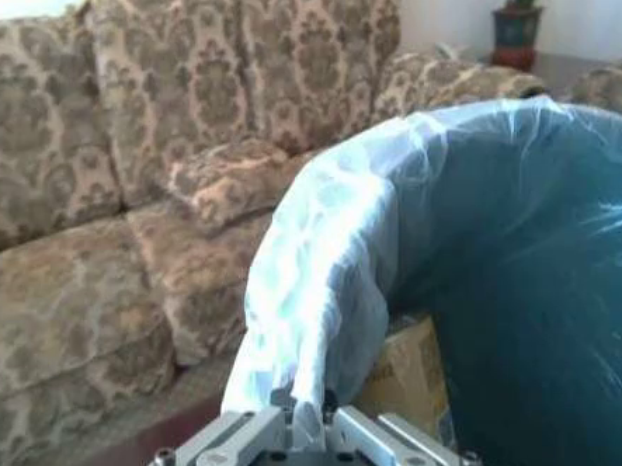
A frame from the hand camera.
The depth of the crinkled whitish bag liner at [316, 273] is 8.8 in.
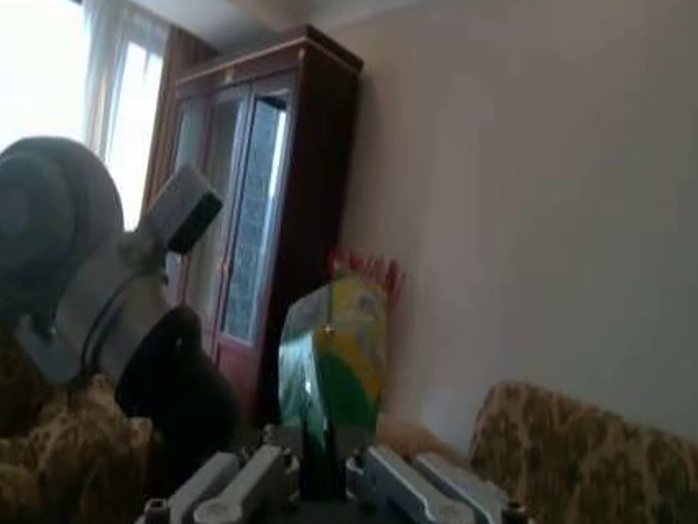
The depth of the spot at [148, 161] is 149.1 in.
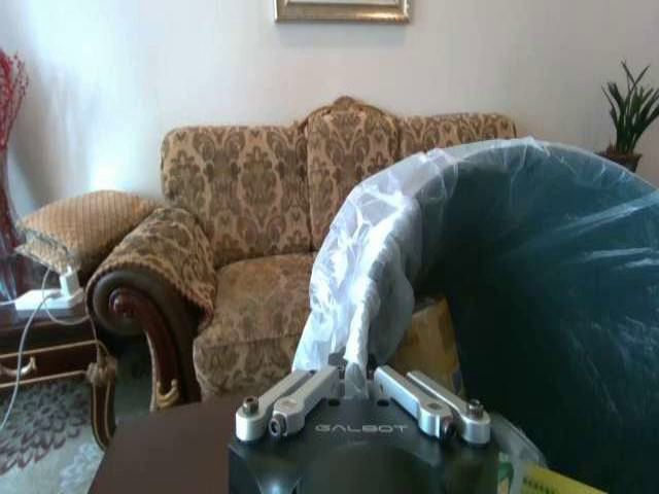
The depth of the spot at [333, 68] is 79.5 in.
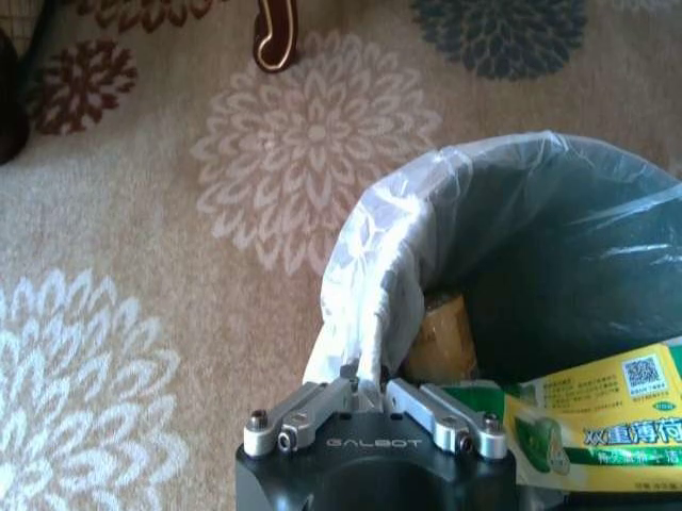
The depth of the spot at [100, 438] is 18.7 in.
